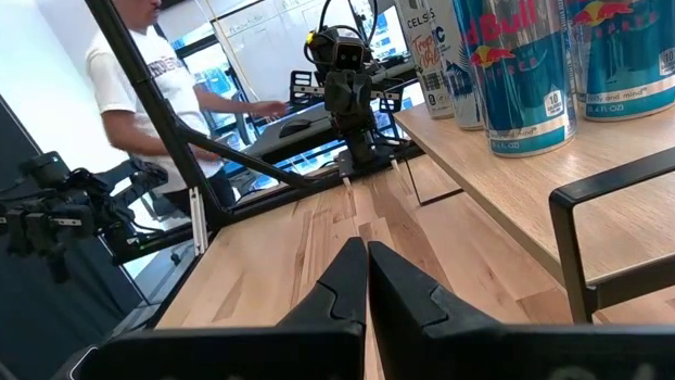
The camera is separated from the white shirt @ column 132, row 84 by sixty-eight centimetres.
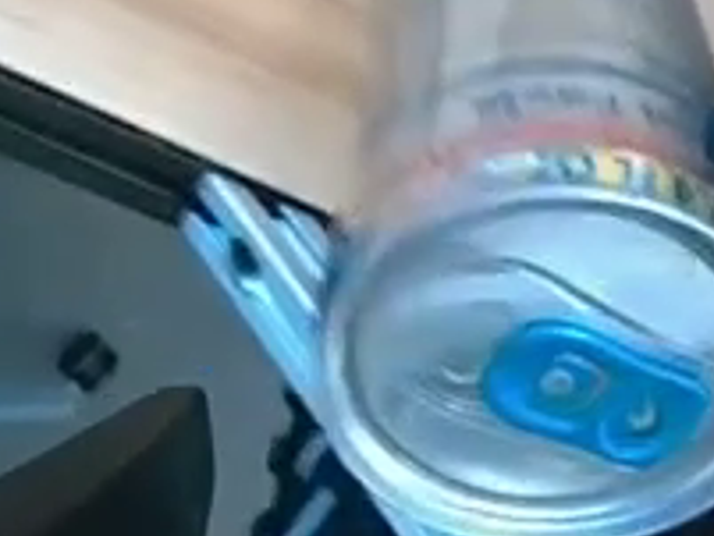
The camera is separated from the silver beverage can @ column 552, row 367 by twelve centimetres.
